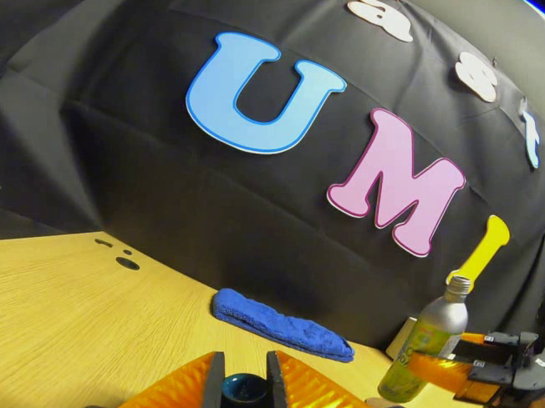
Question: I want to know how far the wooden table at (x=30, y=318) is from the camera. (Unit: m) Number only.
Answer: 0.155

Question: what is distance between the point at (x=72, y=254) and the wooden table at (x=30, y=318)
(Unit: m) Number only.
Answer: 0.258

Question: Relative to the camera, is the point at (x=436, y=138) nearer than the point at (x=163, y=210)?
Answer: No.

Question: Can you tell if the point at (x=72, y=254) is closer to the camera than the point at (x=394, y=62)?
Answer: Yes.

Question: Report the depth value at the point at (x=329, y=264). (Unit: m) Number only.
Answer: 0.650

Question: Depth estimate for the point at (x=92, y=370), please. (Unit: m) Number only.
Answer: 0.147

Question: Can you tell how far the point at (x=182, y=214) is from the camera? (Unit: m) Number only.
Answer: 0.597

